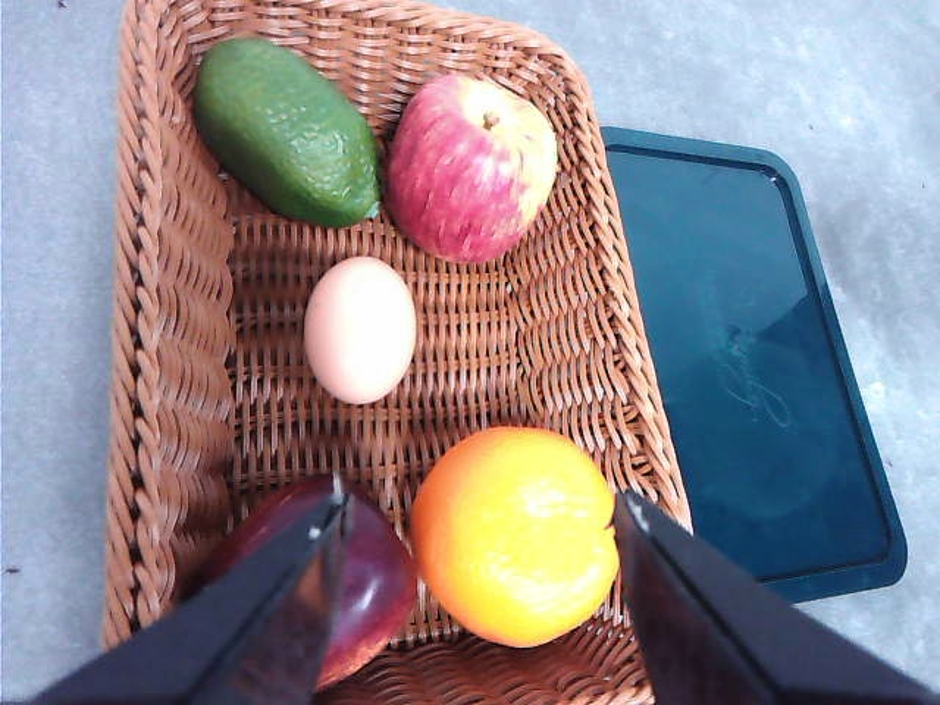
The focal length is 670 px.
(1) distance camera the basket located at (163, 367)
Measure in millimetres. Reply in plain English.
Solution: The distance from the camera to the basket located at (163, 367) is 212 mm.
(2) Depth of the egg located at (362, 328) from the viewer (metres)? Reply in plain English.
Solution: The egg located at (362, 328) is at a depth of 0.250 m.
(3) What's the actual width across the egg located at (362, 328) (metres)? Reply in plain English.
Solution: The true width of the egg located at (362, 328) is 0.043 m.
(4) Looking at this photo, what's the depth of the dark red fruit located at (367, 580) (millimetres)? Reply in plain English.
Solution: From where the picture was taken, the dark red fruit located at (367, 580) is about 203 mm away.
